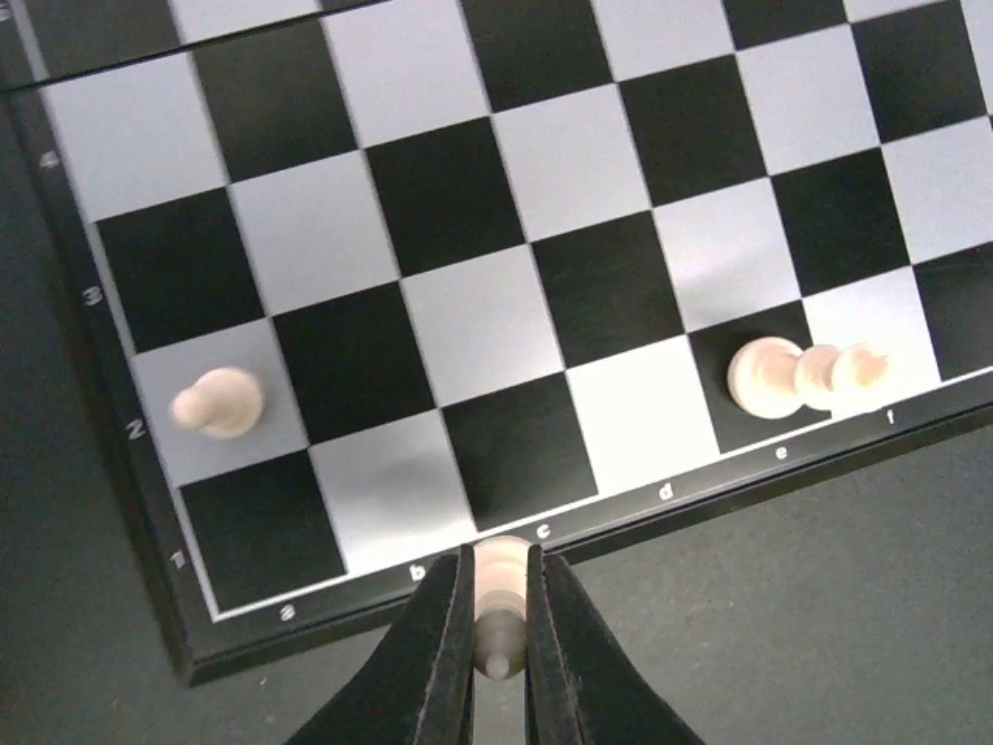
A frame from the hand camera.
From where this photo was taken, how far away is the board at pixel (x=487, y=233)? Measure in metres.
0.144
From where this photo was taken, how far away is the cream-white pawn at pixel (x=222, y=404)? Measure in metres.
0.126
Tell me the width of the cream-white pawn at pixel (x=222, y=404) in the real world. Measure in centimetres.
1.6
